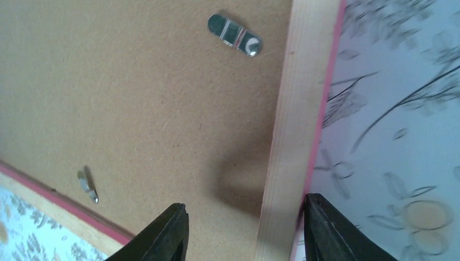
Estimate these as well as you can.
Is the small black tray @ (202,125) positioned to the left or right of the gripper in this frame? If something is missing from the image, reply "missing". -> missing
Lateral offset direction of the board @ (87,185) relative to the TCP: left or right? If something is missing from the image, reply "missing". -> Left
